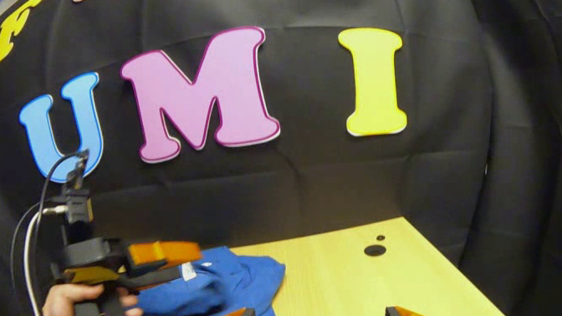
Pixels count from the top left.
the spot at pixel [380, 13] distance from lens = 0.612 m
the spot at pixel [414, 46] distance to camera = 0.636 m
estimated depth of the spot at pixel [189, 26] = 0.568 m
viewer distance to the spot at pixel [520, 306] = 0.502 m
